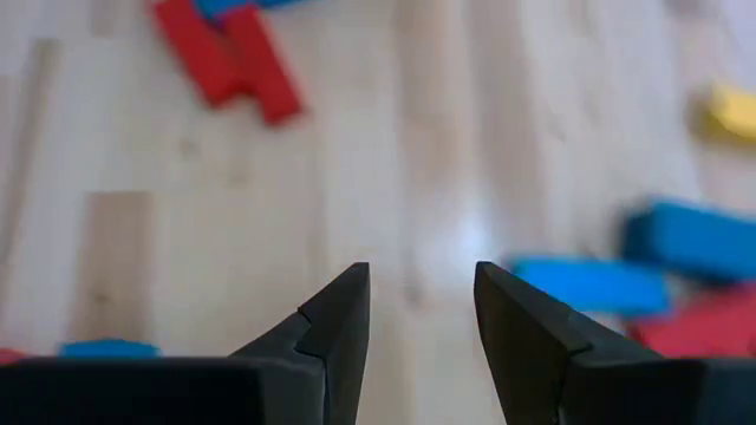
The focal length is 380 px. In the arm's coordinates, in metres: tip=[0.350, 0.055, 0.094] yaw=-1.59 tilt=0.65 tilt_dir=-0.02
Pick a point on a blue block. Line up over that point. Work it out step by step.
Blue block: pixel (599, 287)
Going straight down, the gripper lands at: (405, 302)
Error right in the image ≈ 0.096 m
Error up in the image ≈ 0.007 m
Image right, in the arm's axes = (cos(yaw), sin(yaw)) = (cos(-1.59), sin(-1.59)) = (-0.019, -1.000)
Image up, in the arm's axes = (-sin(yaw), cos(yaw)) = (1.000, -0.019)
Move = error right × image right + error up × image up = 0.096 × (-0.019, -1.000) + 0.007 × (1.000, -0.019) = (0.005, -0.096) m
Goal = tip + move = (0.350, 0.055) + (0.005, -0.096) = (0.355, -0.041) m
Distance to move = √(0.005² + (-0.096)²) = 0.096 m
Lined up before the move (within 0.02 m)? 0.096 ≥ 0.02, so no
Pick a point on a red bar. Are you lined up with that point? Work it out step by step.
Red bar: pixel (208, 60)
Going straight down, the gripper lands at: (405, 302)
Error right in the image ≈ -0.112 m
Error up in the image ≈ 0.132 m
Image right, in the arm's axes = (cos(yaw), sin(yaw)) = (cos(-1.59), sin(-1.59)) = (-0.019, -1.000)
Image up, in the arm's axes = (-sin(yaw), cos(yaw)) = (1.000, -0.019)
Move = error right × image right + error up × image up = -0.112 × (-0.019, -1.000) + 0.132 × (1.000, -0.019) = (0.134, 0.109) m
Goal = tip + move = (0.350, 0.055) + (0.134, 0.109) = (0.484, 0.164) m
Distance to move = √(0.134² + 0.109²) = 0.173 m
Lined up (within 0.02 m)? 0.173 ≥ 0.02, so no
